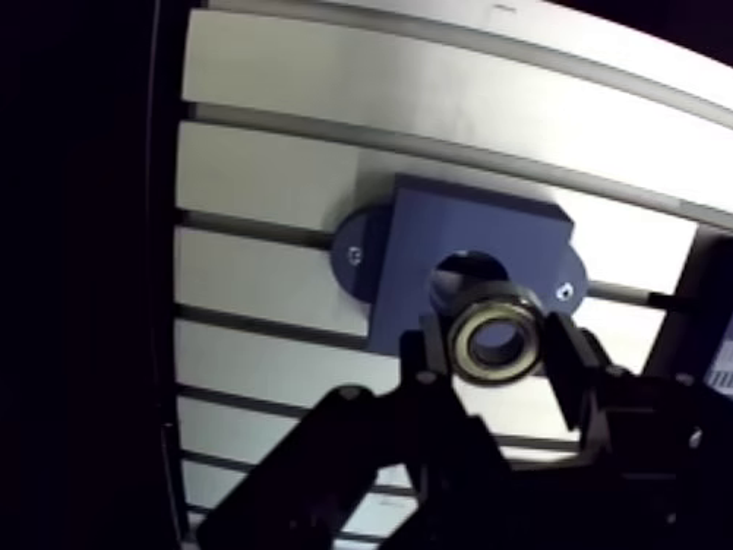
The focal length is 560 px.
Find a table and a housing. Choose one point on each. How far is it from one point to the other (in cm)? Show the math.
Table: at (309, 89), depth ~ 22.3 cm
Housing: at (410, 234), depth ~ 22.4 cm
Gap in the image plane ~ 7.4 cm
Depth gap = 22.4 - 22.3 = 0.1 cm
Total distance = sqrt(gap in the image plane**2 + depth gap**2) = sqrt(7.4**2 + 0.1**2) = 7.4 cm
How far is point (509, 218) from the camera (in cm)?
22.2
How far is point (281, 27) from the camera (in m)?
0.212
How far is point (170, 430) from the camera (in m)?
0.295
